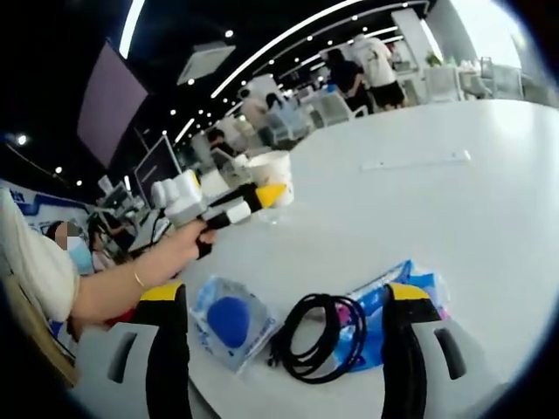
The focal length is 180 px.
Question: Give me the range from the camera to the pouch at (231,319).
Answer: 9.4 inches

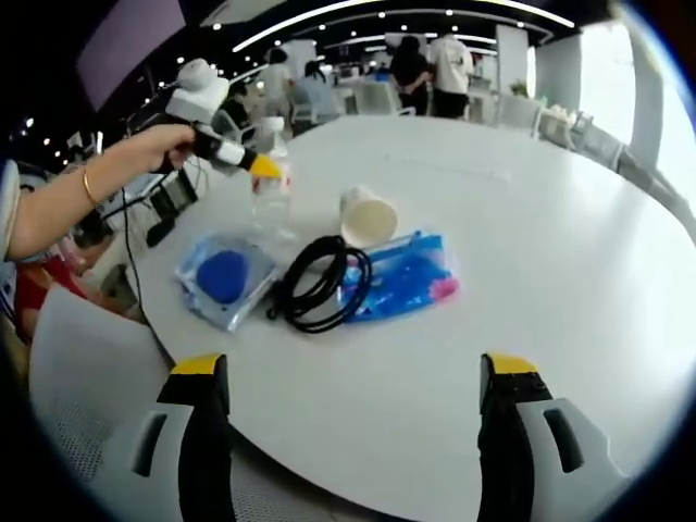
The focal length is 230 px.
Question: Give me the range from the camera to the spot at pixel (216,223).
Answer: 16.2 inches

